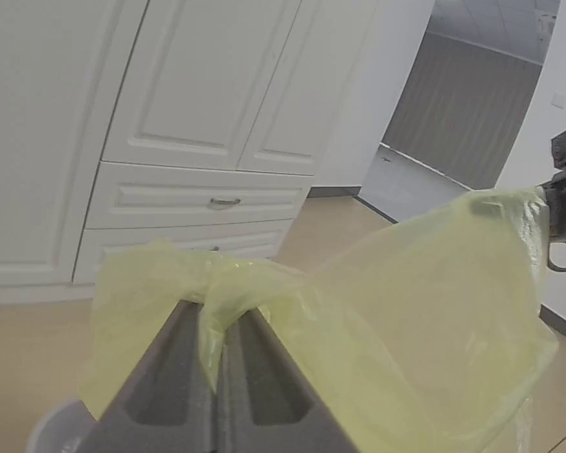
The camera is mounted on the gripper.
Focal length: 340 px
**Tell me the distance from the viewpoint to the spot at (461, 71). Use centimeters.**
About 564.6 cm

**Based on this photo, what's the distance between the spot at (234, 245) and the spot at (331, 196)? Use centimeters.**
About 164.2 cm

**Tell me the distance from the viewpoint to the spot at (228, 117). Use centimeters.**
About 80.7 cm

**Depth order question: does the spot at (48, 107) come after the spot at (180, 58) going away from the camera? Yes or no?**
No

